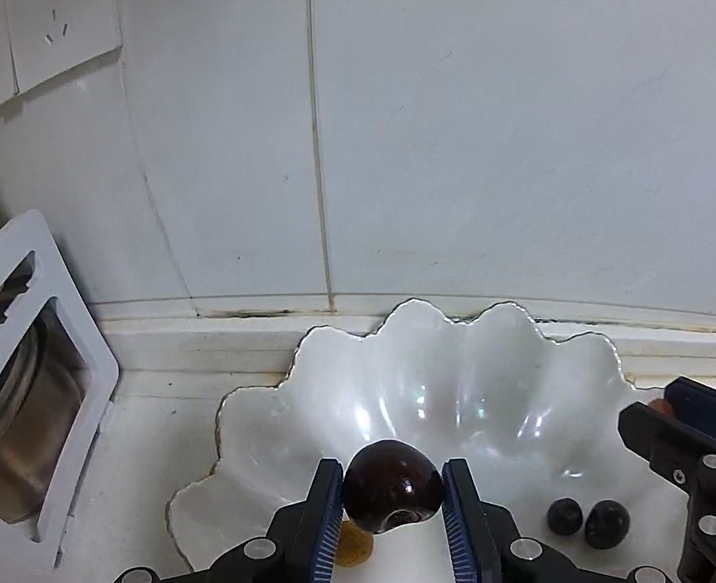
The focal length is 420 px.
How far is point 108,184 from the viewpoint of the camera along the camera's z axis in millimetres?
233

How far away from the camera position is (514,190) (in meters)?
0.225

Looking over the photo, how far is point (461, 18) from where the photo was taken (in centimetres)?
16.9

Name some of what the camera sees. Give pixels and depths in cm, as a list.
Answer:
- scalloped white dish (465, 372): 25.0 cm
- white counter (139, 420): 27.8 cm
- wall tiles (533, 141): 20.5 cm

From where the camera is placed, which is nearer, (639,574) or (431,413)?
(639,574)

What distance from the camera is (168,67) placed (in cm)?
18.9

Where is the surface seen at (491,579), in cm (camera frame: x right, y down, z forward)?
(2.5, 5.4, 6.2)

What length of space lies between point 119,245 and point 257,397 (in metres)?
0.159

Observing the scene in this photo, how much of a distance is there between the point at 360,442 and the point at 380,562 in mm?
70

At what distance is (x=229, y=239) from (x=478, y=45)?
0.184 metres

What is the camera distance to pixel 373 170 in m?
0.226

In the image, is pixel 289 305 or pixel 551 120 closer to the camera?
pixel 551 120

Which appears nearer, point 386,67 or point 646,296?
point 386,67

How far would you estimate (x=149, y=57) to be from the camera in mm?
184

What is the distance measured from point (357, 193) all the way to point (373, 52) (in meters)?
0.082

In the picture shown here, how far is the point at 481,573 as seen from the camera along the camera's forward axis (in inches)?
2.51

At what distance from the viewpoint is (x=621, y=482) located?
196 millimetres

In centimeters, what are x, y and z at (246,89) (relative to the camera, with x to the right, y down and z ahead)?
(-5.9, -10.9, 19.9)
